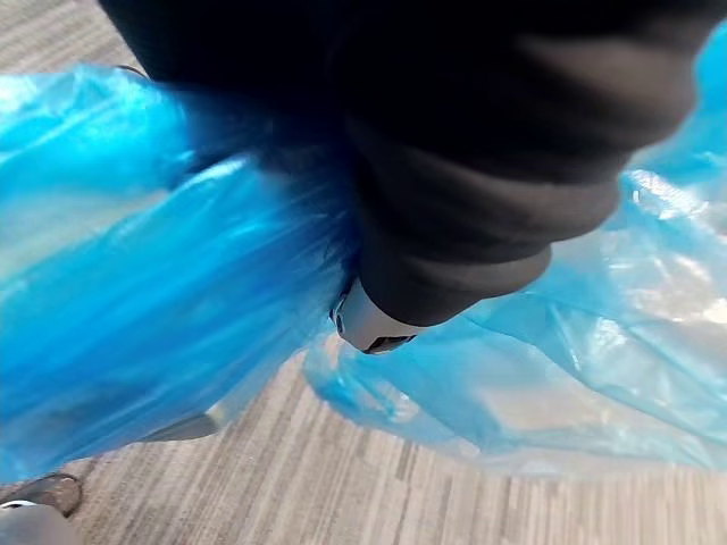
Checking the blue bag at [138, 307] against the spot at [197, 412], the farther from the camera turns out to be the spot at [197, 412].
Of the two, the spot at [39, 393] and the spot at [291, 458], the one nearest the camera is the spot at [39, 393].
The spot at [50, 338] has a depth from the camera of 3.0 inches.
The blue bag at [138, 307] lies at a distance from the spot at [197, 412] of about 1.9 inches.
The camera's distance to the spot at [141, 249] comes out to 3.1 inches.
In this image, the depth of the spot at [119, 94] is roughly 2.9 inches.
